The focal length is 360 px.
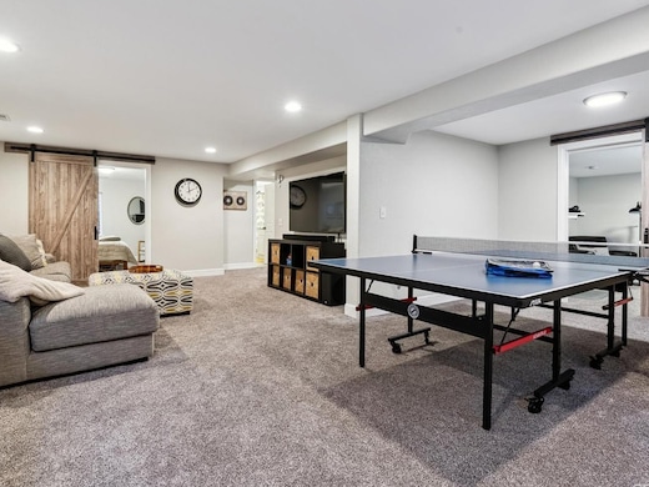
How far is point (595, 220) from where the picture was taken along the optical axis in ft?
28.9

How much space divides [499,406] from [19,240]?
554 centimetres

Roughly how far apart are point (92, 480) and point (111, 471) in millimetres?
69

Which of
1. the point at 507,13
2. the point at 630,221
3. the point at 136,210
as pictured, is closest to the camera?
the point at 507,13

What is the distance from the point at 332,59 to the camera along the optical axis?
105 inches

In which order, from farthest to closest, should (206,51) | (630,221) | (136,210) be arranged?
(136,210), (630,221), (206,51)

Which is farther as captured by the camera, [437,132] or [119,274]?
[437,132]

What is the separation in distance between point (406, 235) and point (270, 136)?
2.30 meters

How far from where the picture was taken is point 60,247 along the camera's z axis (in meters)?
5.67

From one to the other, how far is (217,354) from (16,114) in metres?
3.60

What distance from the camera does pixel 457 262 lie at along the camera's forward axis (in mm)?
2765

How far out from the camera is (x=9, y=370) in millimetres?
2148

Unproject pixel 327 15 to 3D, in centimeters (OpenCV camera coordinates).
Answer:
(2, -134, 211)

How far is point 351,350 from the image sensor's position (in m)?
2.96

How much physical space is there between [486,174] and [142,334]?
5054 millimetres

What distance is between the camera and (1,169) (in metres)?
5.21

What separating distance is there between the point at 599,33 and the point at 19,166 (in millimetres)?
7010

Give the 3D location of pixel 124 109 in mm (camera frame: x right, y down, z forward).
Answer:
(-2127, -1425, 3760)

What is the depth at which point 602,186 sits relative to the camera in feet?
28.5

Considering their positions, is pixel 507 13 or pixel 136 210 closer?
pixel 507 13

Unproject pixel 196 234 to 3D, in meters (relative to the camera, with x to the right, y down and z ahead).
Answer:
(-2.48, -0.19, 6.95)

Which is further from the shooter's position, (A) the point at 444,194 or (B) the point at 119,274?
(A) the point at 444,194

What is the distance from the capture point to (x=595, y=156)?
21.0ft
